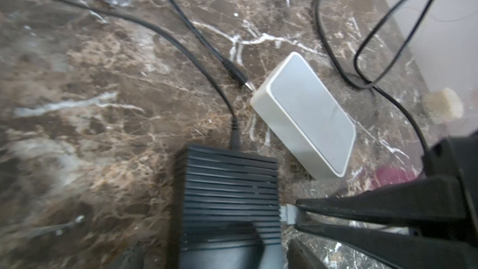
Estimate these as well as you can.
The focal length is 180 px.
Input: If the camera fired its flash, would the switch catch less of that light than the loose barrel plug?
Output: No.
Input: Using the usual image convention with the origin at the top-left corner, which has a greater row index: the loose barrel plug or the switch?
Output: The switch.
Input: Compared with the switch, does the loose barrel plug need the focus ring turned more toward infinity?
Output: Yes.
